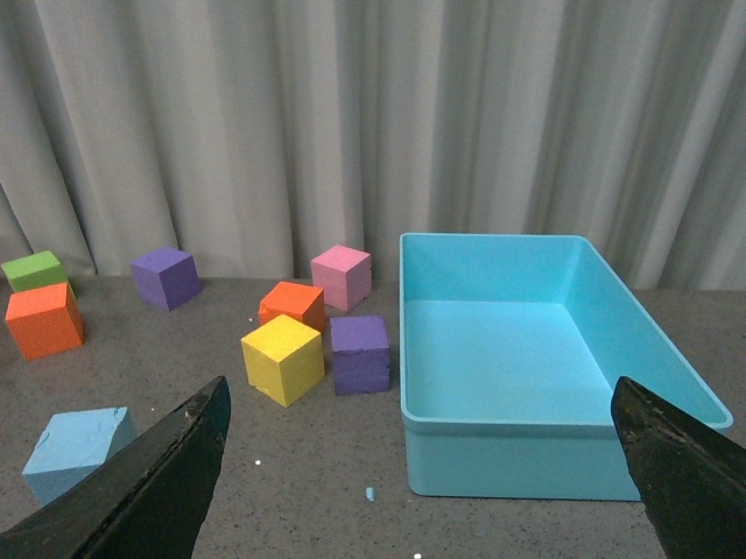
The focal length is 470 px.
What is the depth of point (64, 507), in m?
0.063
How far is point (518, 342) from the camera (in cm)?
56.4
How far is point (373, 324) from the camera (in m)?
0.498
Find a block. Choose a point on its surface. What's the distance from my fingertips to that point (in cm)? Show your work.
Where the fingertips would meet: pixel (410, 389), depth ≈ 10.0 cm
Block: pixel (283, 352), depth ≈ 45.4 cm
Forward = object depth - fingertip depth = 45.4 - 10.0 = 35.4 cm
Right of the fingertips ≈ -9.6 cm
Down from the fingertips ≈ 4.3 cm
Straight-line distance = sqrt(forward^2 + right^2 + down^2) = sqrt(35.4^2 + (-9.6)^2 + 4.3^2) = 36.9 cm
